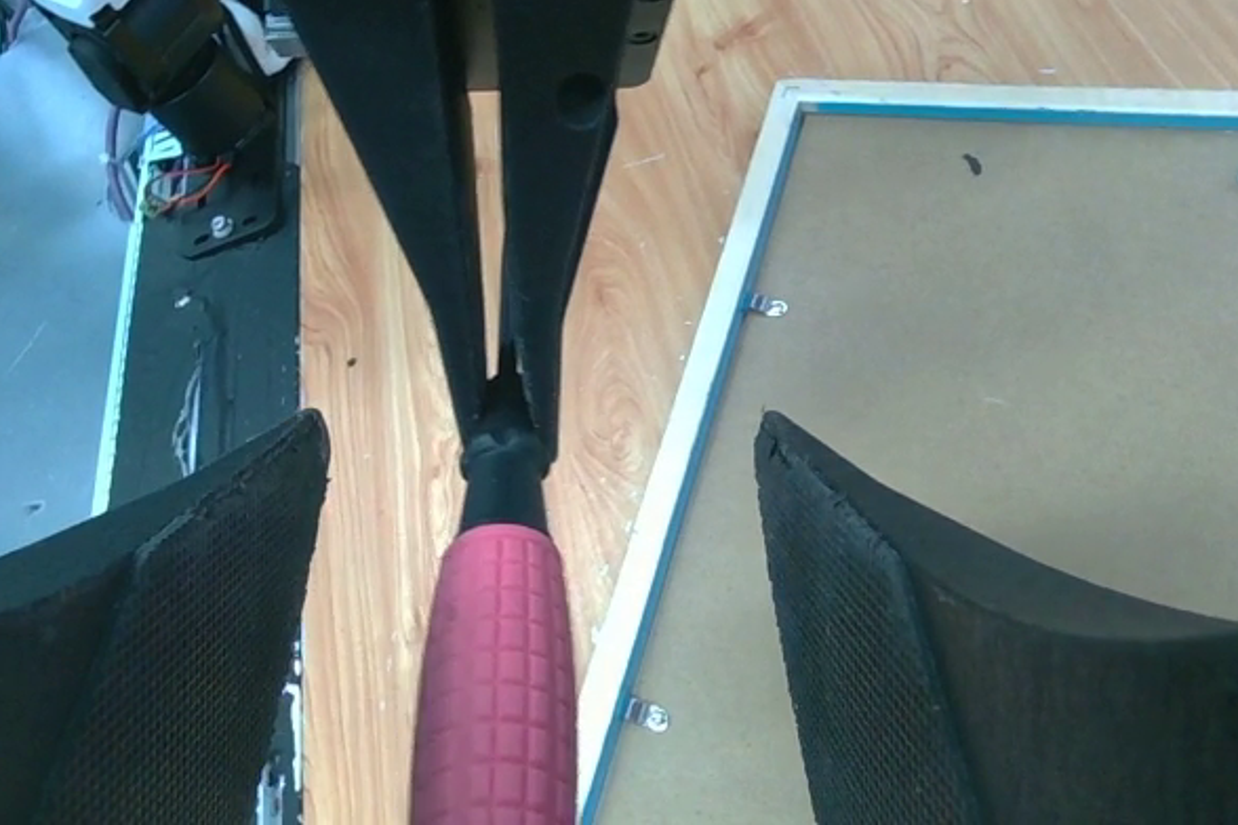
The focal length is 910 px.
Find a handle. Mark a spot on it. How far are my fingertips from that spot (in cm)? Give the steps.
Where the fingertips would meet: pixel (538, 435), depth ≈ 14.9 cm
Handle: pixel (493, 773), depth ≈ 10.6 cm
Ahead = object depth − fingertip depth = 10.6 − 14.9 = -4.3 cm
Right of the fingertips ≈ -0.4 cm
Down from the fingertips ≈ 3.4 cm
Distance = √(ahead² + right² + down²) = √((-4.3)² + (-0.4)² + 3.4²) = 5.5 cm
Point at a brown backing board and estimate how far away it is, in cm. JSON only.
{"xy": [1137, 356], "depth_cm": 34.3}
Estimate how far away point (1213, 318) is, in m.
0.34
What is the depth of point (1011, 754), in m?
0.06
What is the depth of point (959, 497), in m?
0.34
